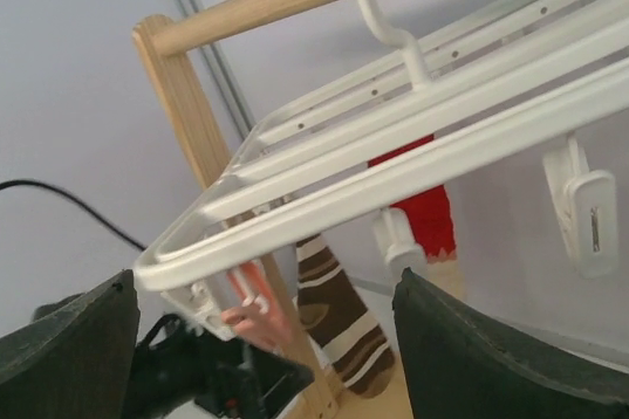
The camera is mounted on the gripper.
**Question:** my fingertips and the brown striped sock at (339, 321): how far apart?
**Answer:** The gap is 42.6 cm.

